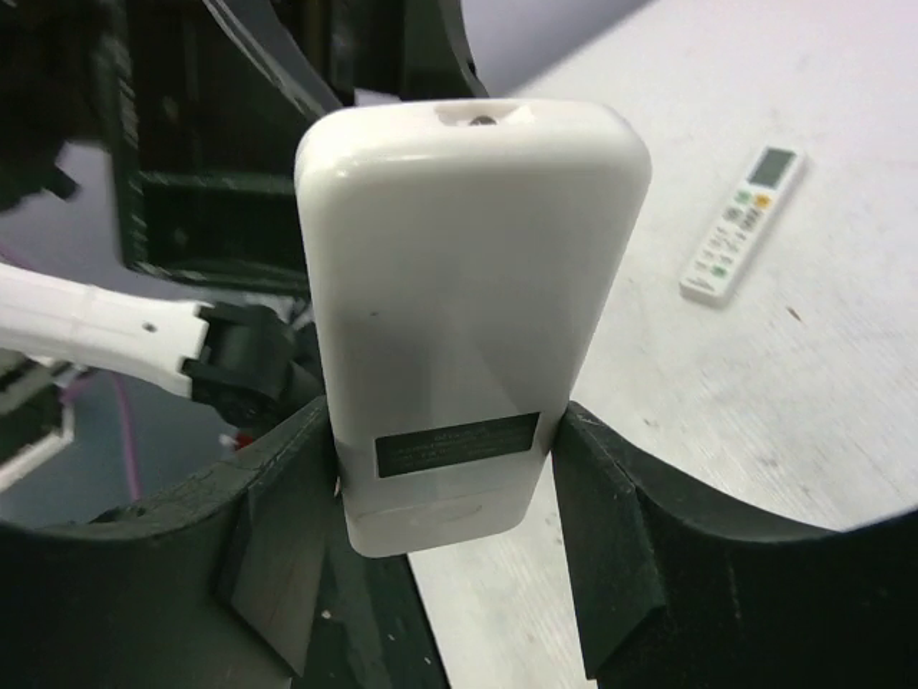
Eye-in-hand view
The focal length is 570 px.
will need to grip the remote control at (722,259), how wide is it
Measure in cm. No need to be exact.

I'd put it at 4 centimetres.

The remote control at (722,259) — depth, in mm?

It's roughly 429 millimetres from the lens.

